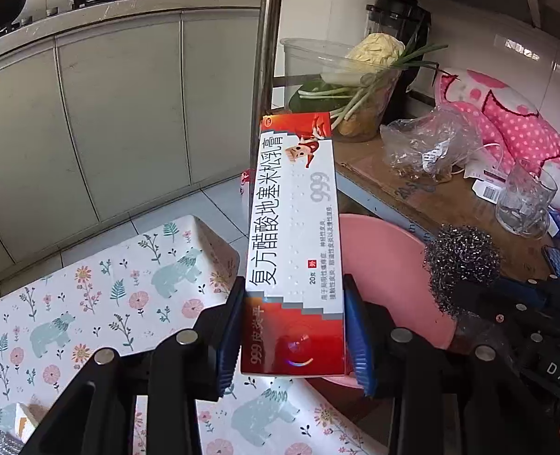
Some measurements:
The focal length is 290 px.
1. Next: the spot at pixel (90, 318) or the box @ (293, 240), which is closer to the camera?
box @ (293, 240)
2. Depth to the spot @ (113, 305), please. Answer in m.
0.253
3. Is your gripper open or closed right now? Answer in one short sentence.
My gripper is closed around an object, with its fingers held apart by it.
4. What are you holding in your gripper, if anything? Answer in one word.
Box
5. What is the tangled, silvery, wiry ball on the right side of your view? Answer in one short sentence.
It is a steel wool scourer.
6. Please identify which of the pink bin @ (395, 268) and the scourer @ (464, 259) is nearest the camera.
scourer
